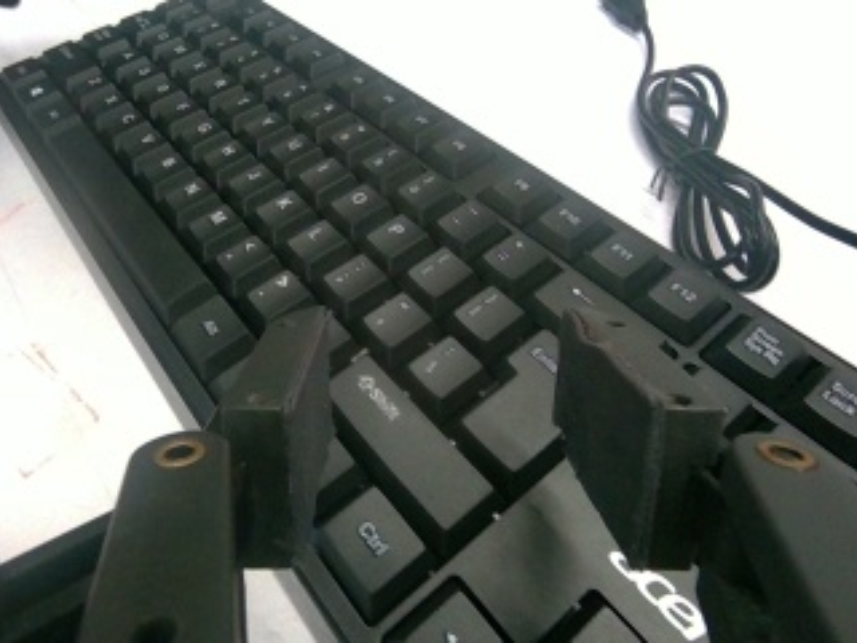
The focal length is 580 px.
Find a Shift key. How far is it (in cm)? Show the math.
Location: (437, 491)
Endpoints: (377, 481), (435, 426)
Span in the image = √((435 − 377)² + (481 − 426)²) = 80 px
Physical span ≈ 1.8 cm
Depth = focal length × physical span ÷ span in the image = 580 × 1.8 ÷ 80 = 13.1 cm
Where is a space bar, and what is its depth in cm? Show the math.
Location: (167, 274)
Endpoints: (105, 233), (148, 205)
Span in the image = √((148 − 105)² + (233 − 205)²) = 51 px
Physical span ≈ 1.6 cm
Depth = focal length × physical span ÷ span in the image = 580 × 1.6 ÷ 51 = 18.2 cm
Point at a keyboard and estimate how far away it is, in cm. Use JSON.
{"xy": [274, 188], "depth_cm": 18.8}
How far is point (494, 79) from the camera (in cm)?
25.7
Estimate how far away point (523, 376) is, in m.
0.14
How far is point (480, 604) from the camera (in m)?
0.11
